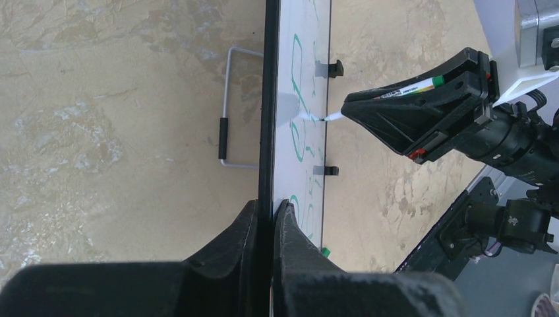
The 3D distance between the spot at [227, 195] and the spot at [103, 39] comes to 23 cm.
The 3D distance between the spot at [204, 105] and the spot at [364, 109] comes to 19 cm.
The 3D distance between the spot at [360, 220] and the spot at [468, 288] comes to 33 cm.
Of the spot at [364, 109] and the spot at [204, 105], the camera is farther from the spot at [204, 105].
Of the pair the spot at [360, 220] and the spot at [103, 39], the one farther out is the spot at [360, 220].
